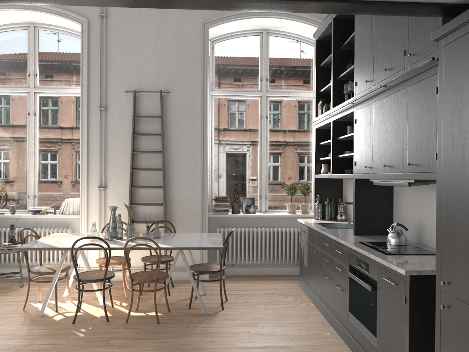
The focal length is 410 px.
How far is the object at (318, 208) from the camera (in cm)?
568.3
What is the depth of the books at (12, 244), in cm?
568.7
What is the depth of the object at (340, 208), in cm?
560.7
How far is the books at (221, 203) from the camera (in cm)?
641.1
